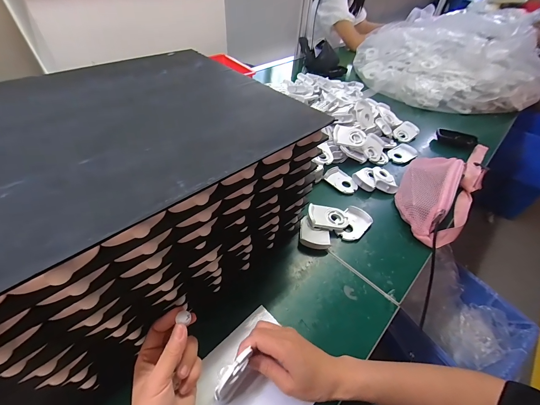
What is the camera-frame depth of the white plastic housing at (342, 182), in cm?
61.4
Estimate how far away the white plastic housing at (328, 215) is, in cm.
52.0
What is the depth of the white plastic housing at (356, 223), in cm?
52.2
